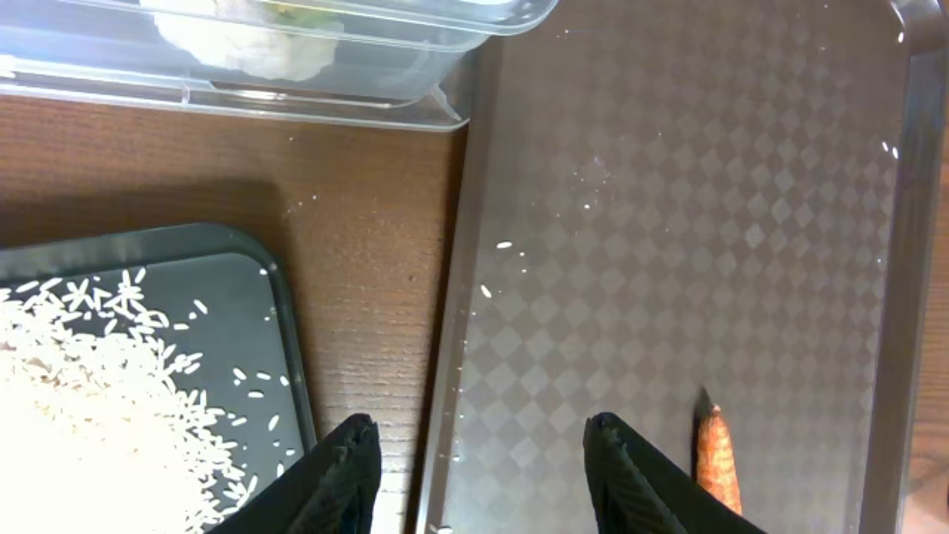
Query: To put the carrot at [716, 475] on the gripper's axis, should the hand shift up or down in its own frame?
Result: down
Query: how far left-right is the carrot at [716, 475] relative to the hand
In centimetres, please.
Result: right by 12.4 centimetres
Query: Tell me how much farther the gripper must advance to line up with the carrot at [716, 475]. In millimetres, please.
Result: 103 millimetres
